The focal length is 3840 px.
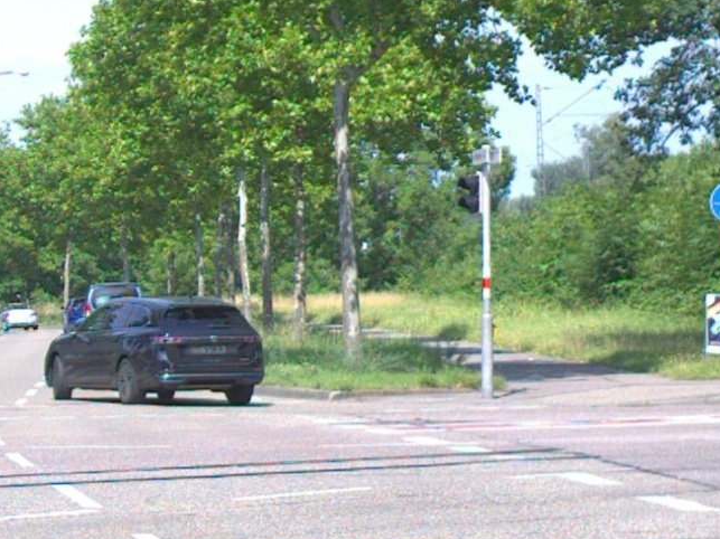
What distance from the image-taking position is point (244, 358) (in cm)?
5136

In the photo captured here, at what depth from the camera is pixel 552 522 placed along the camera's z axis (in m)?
22.5

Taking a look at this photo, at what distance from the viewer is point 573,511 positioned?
77.3 feet

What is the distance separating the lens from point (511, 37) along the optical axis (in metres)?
57.1

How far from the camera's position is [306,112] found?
76862 mm

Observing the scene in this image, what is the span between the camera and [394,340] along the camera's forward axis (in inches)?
2352
